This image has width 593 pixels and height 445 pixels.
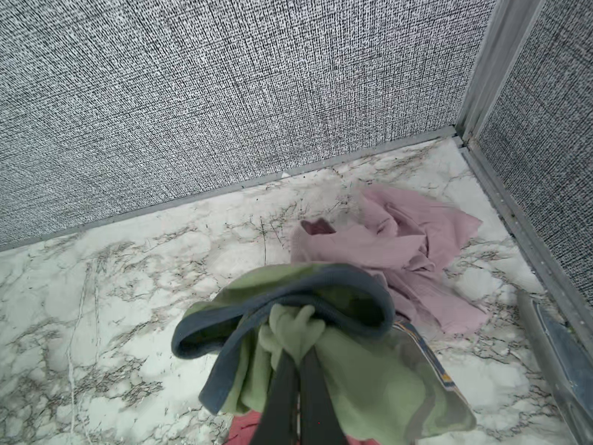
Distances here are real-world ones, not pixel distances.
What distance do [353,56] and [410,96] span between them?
0.452 ft

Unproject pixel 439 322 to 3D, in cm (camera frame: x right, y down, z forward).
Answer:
(18.6, 12.1, 32.3)

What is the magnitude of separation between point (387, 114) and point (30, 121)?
61.2 cm

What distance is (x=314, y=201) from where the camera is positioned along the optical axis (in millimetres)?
473

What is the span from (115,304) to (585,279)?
0.754 m

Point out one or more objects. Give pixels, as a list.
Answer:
- olive-green cloth [364,377]
- pale pink cloth [399,238]

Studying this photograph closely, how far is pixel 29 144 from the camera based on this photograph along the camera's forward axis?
1.451 feet

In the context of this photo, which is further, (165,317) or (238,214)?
(238,214)

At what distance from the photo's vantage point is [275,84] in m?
0.406

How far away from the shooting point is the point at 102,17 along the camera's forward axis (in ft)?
1.015

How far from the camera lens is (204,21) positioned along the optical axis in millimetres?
325

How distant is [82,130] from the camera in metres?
0.434

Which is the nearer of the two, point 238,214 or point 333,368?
point 333,368

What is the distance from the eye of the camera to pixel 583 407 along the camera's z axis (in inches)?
10.34

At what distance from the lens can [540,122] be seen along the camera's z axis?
0.350 meters

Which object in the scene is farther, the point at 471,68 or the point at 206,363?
the point at 471,68

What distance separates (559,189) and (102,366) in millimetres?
749

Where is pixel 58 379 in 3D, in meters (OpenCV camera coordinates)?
(-0.394, 0.244, 0.430)
